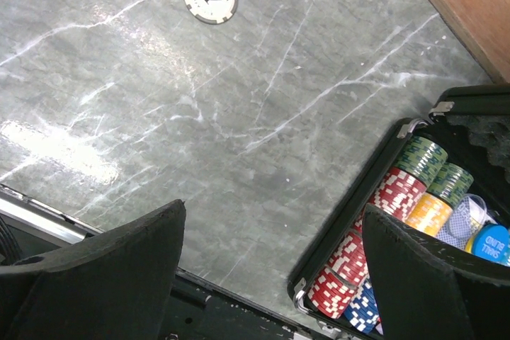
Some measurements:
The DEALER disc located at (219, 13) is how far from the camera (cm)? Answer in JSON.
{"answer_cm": 23.0}

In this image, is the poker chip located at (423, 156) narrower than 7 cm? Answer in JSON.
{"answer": true}

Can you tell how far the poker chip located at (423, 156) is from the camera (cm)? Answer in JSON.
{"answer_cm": 26.9}

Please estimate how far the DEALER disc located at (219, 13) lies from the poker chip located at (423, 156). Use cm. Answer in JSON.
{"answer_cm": 20.6}

